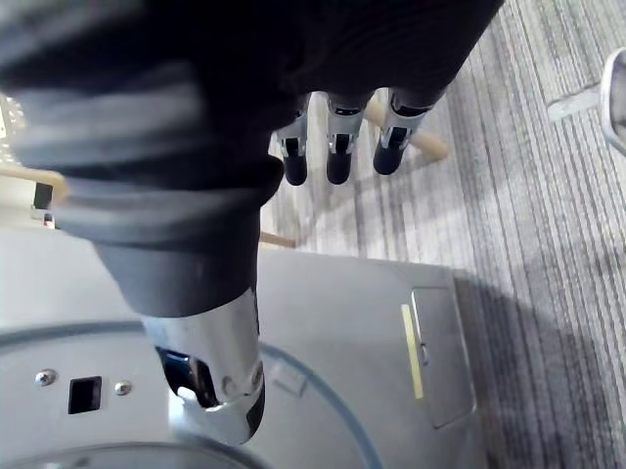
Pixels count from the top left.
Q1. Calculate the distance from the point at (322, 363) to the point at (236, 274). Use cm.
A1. 22.7 cm

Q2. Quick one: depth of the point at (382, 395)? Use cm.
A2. 29.6 cm

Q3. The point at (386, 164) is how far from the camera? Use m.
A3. 0.172 m

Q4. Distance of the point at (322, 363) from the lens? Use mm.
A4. 264 mm

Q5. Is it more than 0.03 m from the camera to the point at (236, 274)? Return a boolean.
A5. true

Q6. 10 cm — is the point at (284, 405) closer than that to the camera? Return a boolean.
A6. false

